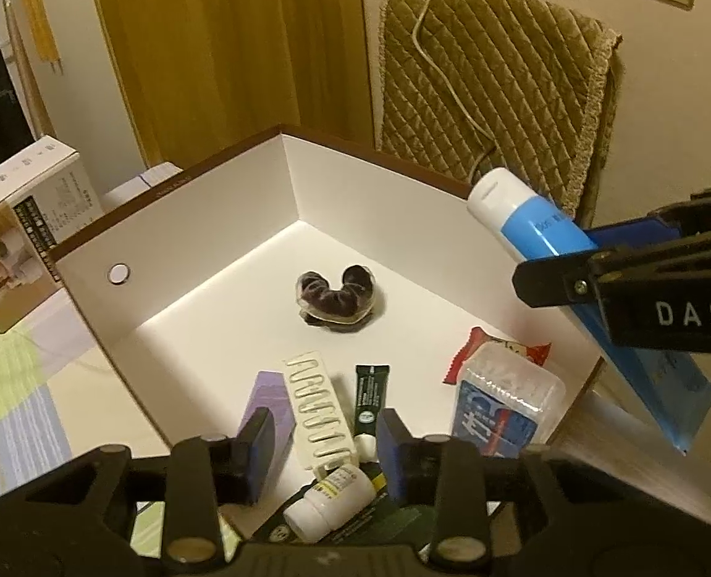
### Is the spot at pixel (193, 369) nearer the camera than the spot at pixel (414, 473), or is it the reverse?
The spot at pixel (414, 473)

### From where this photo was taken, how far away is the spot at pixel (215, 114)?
27.2in

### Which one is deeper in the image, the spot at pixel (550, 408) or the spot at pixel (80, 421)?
The spot at pixel (80, 421)

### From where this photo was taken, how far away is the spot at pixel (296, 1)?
27.3in

